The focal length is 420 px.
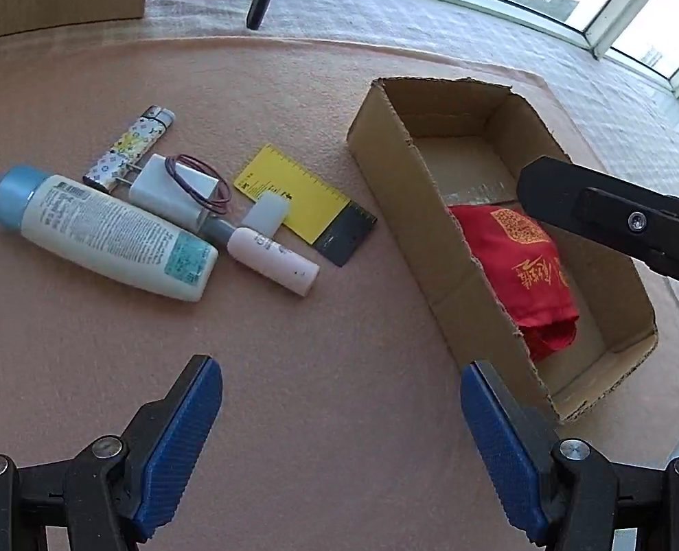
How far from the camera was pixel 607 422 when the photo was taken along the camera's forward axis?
0.287m

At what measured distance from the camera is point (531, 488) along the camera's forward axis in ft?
0.223

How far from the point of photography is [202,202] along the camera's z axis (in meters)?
0.228

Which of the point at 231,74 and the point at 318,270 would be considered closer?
the point at 318,270

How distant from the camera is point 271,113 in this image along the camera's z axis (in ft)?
1.031

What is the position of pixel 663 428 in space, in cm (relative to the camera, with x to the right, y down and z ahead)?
(31.9, 15.8, 30.8)

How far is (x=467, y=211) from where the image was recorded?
0.906 feet

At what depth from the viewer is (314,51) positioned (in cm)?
37.1

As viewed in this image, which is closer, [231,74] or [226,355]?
[226,355]

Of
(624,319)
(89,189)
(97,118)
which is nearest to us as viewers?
(89,189)

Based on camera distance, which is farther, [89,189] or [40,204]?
[89,189]

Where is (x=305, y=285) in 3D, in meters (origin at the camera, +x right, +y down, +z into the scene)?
(-0.019, 0.006, 0.239)

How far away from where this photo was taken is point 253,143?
0.966 ft

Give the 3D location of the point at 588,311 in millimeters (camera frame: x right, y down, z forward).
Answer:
(217, 35, 324)

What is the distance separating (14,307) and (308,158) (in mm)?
226

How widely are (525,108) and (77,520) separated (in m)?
0.409

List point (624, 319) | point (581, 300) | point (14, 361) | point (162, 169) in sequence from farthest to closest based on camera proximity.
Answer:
point (581, 300)
point (624, 319)
point (162, 169)
point (14, 361)

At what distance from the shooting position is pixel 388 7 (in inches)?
19.04

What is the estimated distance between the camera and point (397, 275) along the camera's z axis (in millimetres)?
283

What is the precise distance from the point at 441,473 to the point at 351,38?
418 millimetres

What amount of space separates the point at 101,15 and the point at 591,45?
99.1 centimetres

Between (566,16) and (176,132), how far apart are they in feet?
2.932

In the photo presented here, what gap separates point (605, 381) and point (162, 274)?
11.26 inches
